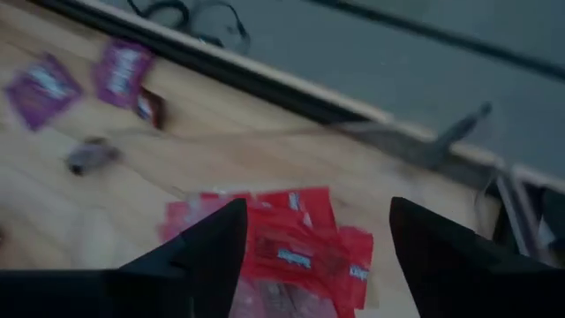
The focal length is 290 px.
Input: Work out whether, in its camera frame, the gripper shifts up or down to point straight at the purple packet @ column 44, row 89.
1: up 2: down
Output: 1
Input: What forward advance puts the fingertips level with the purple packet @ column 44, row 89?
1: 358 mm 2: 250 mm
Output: 2
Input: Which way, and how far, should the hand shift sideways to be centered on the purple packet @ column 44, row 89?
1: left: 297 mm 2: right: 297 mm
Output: 1
